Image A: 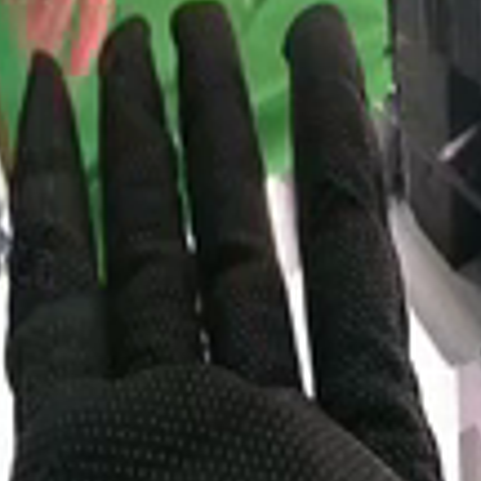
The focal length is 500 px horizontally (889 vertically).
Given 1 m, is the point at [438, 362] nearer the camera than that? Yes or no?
No.
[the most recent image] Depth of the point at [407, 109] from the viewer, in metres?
2.13 m.
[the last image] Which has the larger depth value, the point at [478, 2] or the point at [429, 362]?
The point at [429, 362].
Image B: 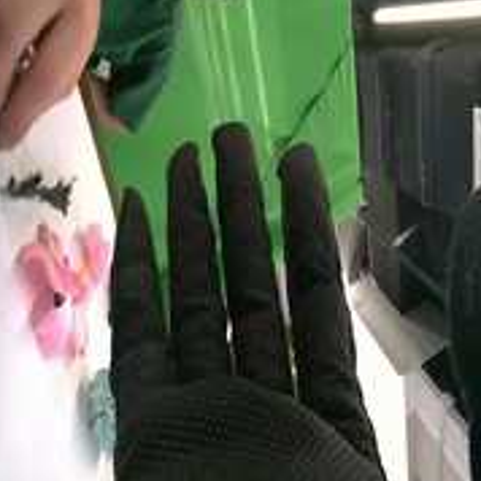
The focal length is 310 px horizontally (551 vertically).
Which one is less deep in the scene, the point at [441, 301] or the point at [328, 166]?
The point at [328, 166].
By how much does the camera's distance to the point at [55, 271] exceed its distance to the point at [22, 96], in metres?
0.04 m.
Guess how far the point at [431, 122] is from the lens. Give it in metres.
1.55 m.
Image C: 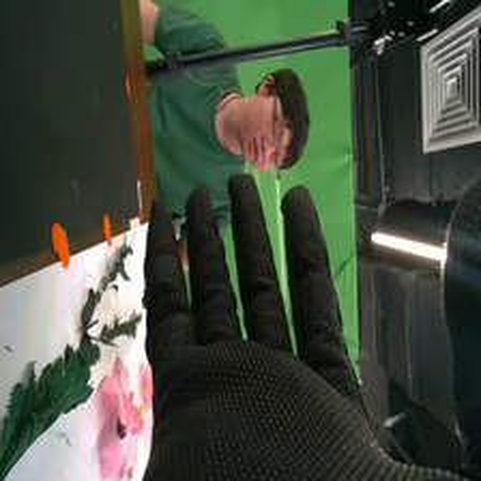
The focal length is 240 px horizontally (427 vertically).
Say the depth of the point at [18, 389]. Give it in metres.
0.13 m.
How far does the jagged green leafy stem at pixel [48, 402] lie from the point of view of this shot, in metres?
0.15 m.
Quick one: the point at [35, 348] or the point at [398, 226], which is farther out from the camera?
The point at [398, 226].
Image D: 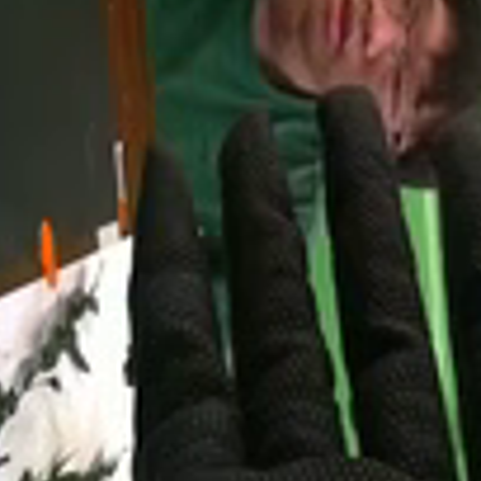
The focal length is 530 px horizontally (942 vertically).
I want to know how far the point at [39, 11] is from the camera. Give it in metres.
0.29 m.
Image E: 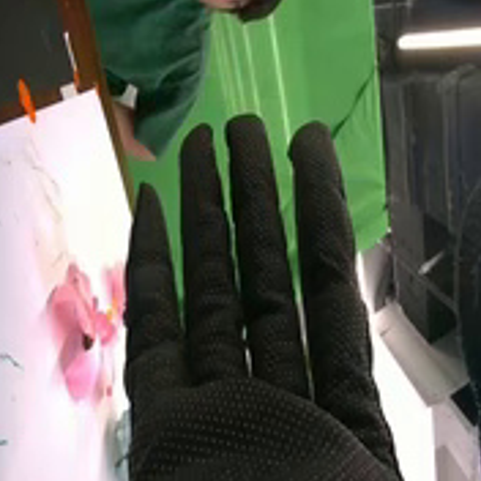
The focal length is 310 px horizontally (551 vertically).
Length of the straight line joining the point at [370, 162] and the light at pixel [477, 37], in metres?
0.56 m.
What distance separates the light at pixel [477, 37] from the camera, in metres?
1.26 m.
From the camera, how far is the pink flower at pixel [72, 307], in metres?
0.23 m.
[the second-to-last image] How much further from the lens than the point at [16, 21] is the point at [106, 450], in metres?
0.07 m.
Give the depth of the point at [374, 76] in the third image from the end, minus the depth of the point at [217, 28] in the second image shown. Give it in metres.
0.56 m.
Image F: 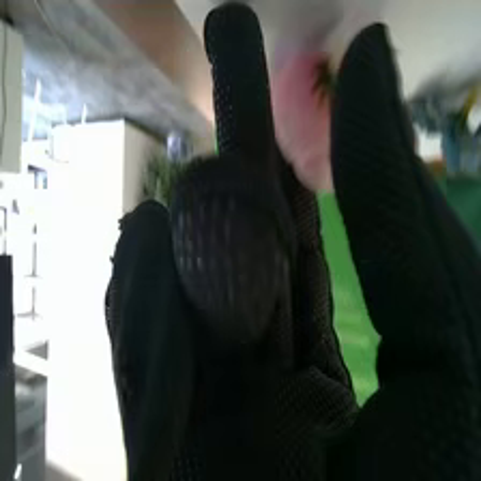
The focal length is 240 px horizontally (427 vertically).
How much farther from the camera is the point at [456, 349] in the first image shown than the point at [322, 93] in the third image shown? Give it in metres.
0.83 m.
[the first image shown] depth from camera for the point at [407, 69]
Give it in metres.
2.07 m.
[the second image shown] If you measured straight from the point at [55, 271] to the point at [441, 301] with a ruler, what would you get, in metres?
2.22 m.
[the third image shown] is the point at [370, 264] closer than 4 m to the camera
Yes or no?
Yes.
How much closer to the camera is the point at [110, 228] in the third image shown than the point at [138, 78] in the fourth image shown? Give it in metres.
0.21 m.
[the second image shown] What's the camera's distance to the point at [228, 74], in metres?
1.11 m.
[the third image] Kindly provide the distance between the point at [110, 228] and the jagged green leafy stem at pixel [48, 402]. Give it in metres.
0.13 m.
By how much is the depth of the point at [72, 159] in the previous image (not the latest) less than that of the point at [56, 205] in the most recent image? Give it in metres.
2.40 m.
